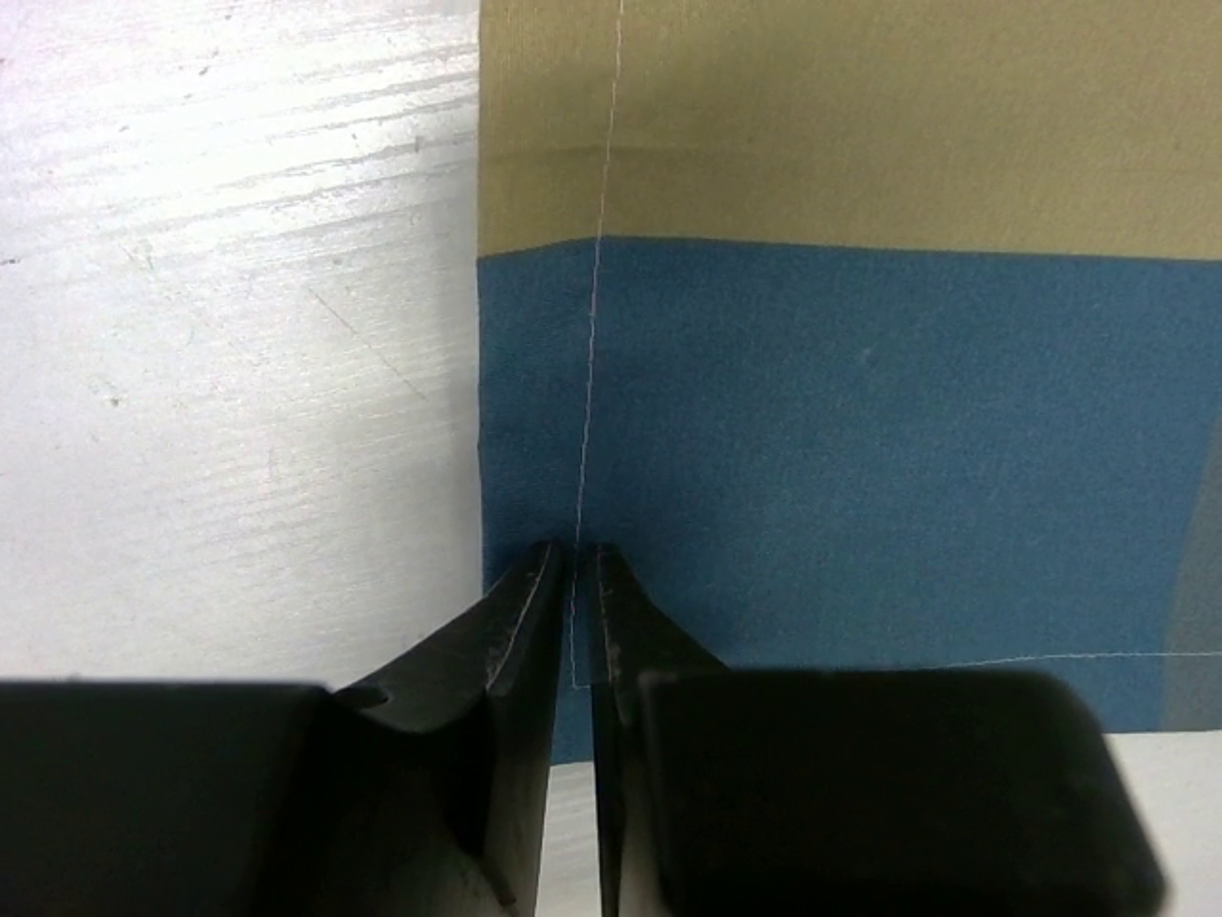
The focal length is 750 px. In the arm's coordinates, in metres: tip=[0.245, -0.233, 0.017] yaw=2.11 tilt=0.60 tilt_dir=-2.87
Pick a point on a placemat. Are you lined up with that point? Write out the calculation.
Placemat: pixel (821, 440)
Going straight down, the gripper lands at: (574, 552)
Gap right in the image ≈ 0.048 m
Gap up in the image ≈ 0.022 m
Image right, in the arm's axes = (cos(yaw), sin(yaw)) = (cos(2.11), sin(2.11)) = (-0.513, 0.858)
Image up, in the arm's axes = (-sin(yaw), cos(yaw)) = (-0.858, -0.513)
Move = gap right · image right + gap up · image up = 0.048 · (-0.513, 0.858) + 0.022 · (-0.858, -0.513) = (-0.043, 0.030) m
Goal = tip + move = (0.245, -0.233) + (-0.043, 0.030) = (0.202, -0.203) m
Length of the move = √((-0.043)² + 0.030²) = 0.052 m
Lined up (within 0.02 m)? 0.052 ≥ 0.02, so no
